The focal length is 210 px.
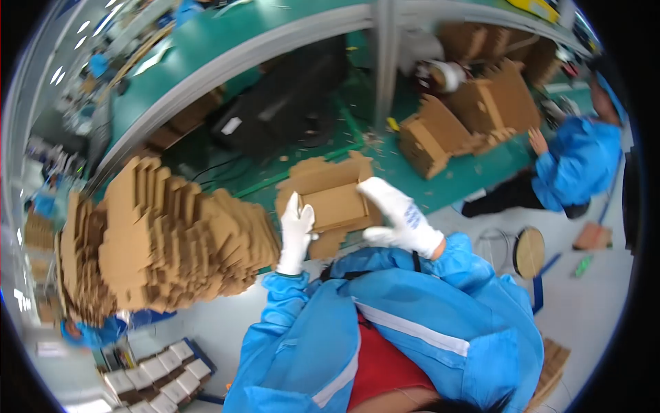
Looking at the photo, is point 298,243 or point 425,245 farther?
point 298,243

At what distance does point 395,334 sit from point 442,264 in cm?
19.9

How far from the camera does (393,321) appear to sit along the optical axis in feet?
0.636

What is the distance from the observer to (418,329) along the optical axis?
0.566 ft

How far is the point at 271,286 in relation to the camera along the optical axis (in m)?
0.365

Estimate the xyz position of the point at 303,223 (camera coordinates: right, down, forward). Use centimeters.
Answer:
(-2.4, 4.2, 41.0)

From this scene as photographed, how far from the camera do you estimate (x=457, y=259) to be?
30.6 centimetres

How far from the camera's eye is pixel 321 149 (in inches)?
28.42

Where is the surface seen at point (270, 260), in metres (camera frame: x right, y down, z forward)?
(-0.123, 0.159, 0.544)

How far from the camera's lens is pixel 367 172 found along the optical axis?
24.44 inches

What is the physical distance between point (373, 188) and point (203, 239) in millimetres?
348

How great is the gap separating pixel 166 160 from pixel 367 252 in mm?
1142

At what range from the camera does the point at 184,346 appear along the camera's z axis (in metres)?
1.254

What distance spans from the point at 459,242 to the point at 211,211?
532 millimetres

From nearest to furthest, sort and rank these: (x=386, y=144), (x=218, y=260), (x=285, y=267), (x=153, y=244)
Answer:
(x=153, y=244), (x=285, y=267), (x=218, y=260), (x=386, y=144)

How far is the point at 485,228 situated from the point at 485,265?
1258 millimetres

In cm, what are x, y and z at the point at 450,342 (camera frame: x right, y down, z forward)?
(13.6, 14.3, 14.6)

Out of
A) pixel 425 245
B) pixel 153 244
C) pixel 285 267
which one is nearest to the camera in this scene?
pixel 153 244

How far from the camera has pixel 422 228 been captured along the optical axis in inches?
13.23

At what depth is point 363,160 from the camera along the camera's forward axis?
24.51 inches

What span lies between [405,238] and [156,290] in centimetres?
45.2

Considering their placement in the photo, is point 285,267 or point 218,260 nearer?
point 285,267
